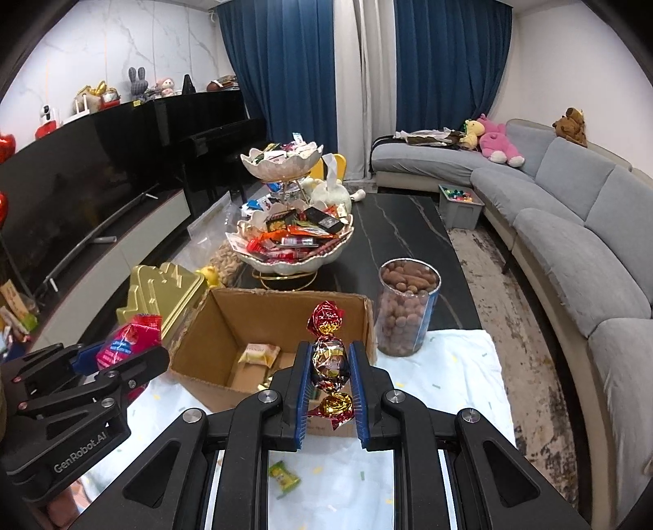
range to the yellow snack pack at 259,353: 38.3 cm
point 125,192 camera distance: 116.9 cm
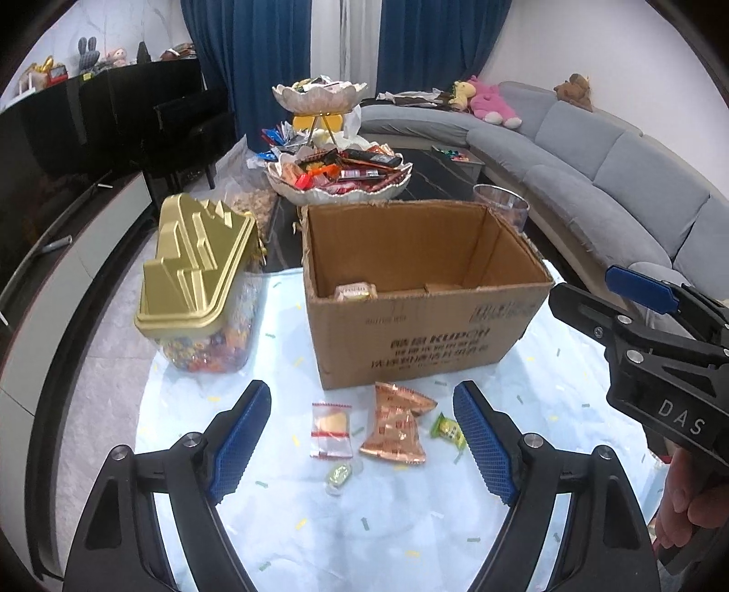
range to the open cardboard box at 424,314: 22.2 cm
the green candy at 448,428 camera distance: 26.8 cm
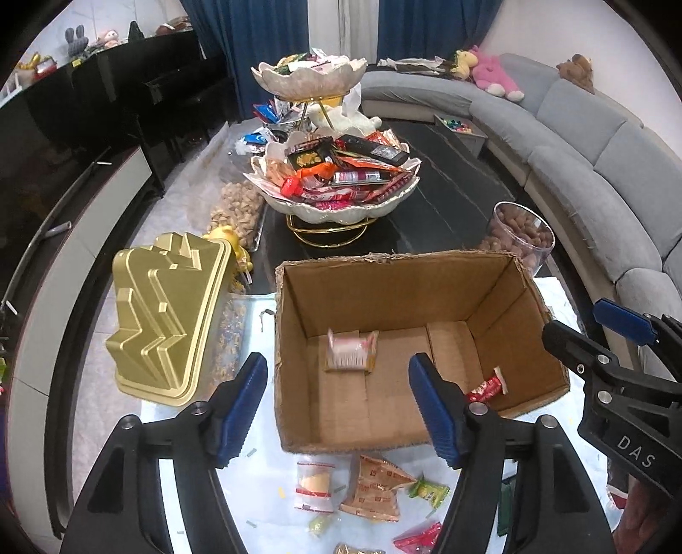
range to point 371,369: 30.1 cm
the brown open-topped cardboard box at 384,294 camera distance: 26.0 cm
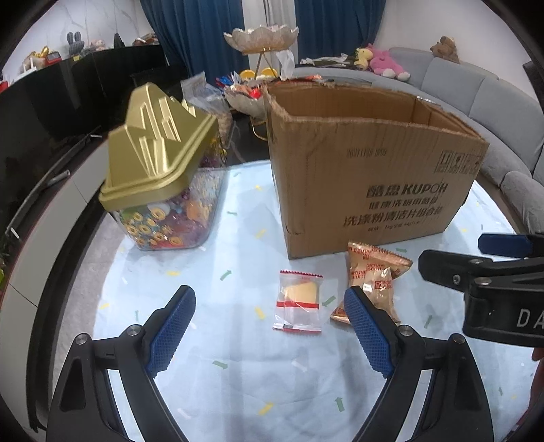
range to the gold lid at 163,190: 17.8 cm
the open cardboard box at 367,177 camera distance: 14.4 cm
